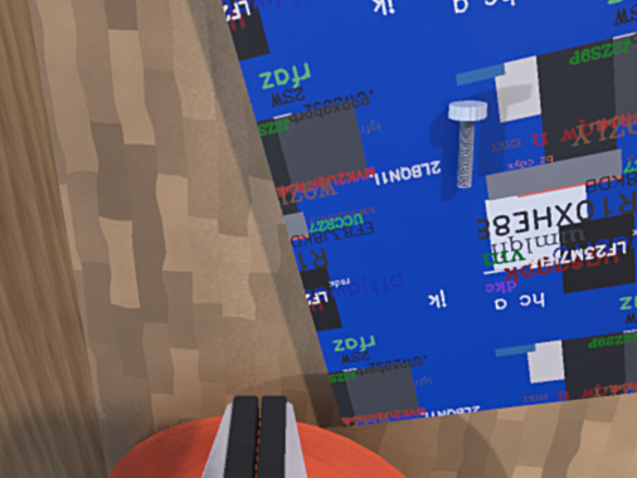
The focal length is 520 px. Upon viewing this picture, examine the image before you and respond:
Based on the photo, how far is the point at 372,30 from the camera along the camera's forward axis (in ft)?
0.56

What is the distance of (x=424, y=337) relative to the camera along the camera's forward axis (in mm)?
219

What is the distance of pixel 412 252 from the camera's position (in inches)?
7.99

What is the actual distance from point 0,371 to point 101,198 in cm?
12.3

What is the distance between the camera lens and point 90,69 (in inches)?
7.92

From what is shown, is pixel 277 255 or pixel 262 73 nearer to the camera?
pixel 262 73

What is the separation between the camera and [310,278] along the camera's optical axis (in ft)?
0.69

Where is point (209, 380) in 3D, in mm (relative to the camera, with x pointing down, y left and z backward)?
(71, 55, -263)

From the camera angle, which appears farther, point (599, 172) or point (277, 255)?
point (277, 255)

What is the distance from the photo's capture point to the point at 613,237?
194 millimetres

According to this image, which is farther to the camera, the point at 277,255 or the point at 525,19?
the point at 277,255

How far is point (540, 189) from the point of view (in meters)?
0.19

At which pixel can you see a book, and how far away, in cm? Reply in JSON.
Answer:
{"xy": [553, 159], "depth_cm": 18.4}

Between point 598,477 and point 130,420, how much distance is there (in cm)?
24.1

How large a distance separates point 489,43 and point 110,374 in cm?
23.2

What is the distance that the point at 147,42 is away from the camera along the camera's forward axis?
0.20 m

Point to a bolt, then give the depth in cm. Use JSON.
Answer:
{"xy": [466, 135], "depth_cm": 17.4}

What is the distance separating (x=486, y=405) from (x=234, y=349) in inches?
4.61

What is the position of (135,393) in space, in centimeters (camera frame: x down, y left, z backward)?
(8.0, 9.5, -27.0)
